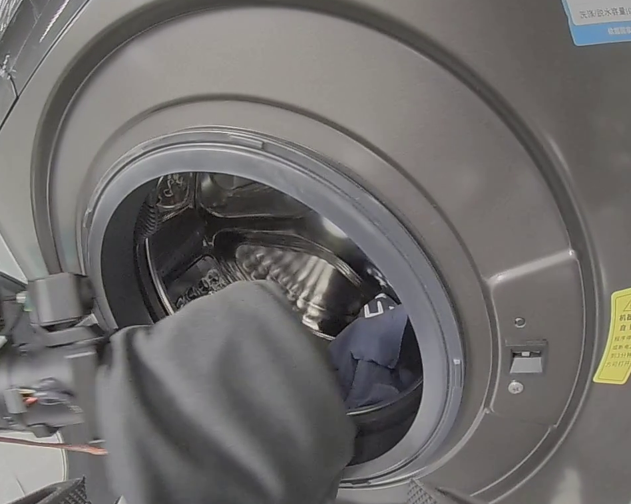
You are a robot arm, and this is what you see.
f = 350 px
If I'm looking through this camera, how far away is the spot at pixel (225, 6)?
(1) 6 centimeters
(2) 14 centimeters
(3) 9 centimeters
(2) 14 centimeters
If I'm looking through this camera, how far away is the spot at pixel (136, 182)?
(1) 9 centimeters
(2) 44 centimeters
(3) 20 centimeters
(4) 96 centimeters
(3) 20 centimeters
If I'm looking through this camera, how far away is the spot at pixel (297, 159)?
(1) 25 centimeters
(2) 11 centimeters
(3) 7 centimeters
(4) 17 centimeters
(4) 17 centimeters
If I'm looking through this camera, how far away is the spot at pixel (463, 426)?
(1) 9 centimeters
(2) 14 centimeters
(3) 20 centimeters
(3) 20 centimeters
